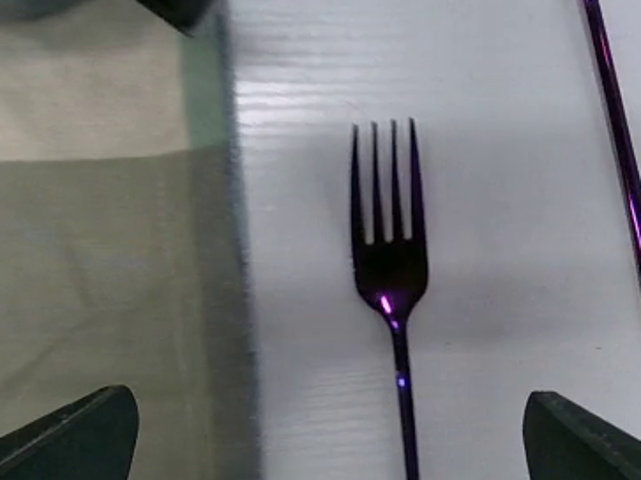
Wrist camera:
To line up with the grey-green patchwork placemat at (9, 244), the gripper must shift left.
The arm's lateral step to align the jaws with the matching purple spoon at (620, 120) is 8.5 cm to the right.
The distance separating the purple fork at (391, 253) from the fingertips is 7.5 cm.
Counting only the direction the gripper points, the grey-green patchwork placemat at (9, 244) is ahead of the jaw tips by 6.1 cm.
